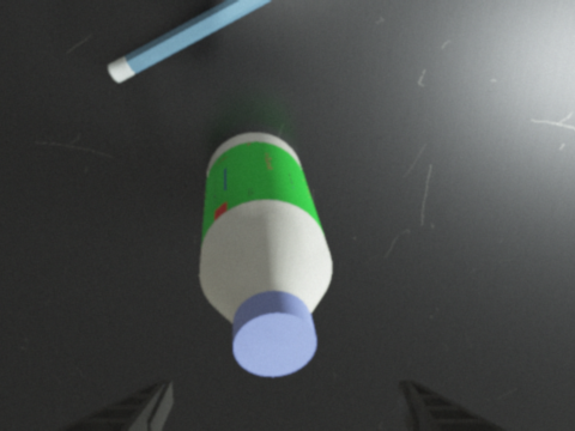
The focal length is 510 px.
Depth ordering question: the bottle at (262, 253) in front of the pencil at (181, 37) relative to the camera?
a) Yes
b) No
=> a)
camera to point (501, 23) distance pls
a) 28.3 cm
b) 42.9 cm
=> a)
Tell me by how much point (127, 353) is farther from the camera than point (272, 283).
a) 38.0 cm
b) 17.6 cm
=> b)
I'd like the distance from the camera to point (507, 382).
a) 11.3 cm
b) 42.6 cm
c) 27.4 cm
d) 17.6 cm
=> b)
Depth of point (451, 356) from the viewer?
a) 40.4 cm
b) 78.6 cm
c) 20.8 cm
d) 10.7 cm
=> a)
Answer this for the image: point (309, 6) closer to the camera than point (460, 199)?
a) Yes
b) No
=> a)
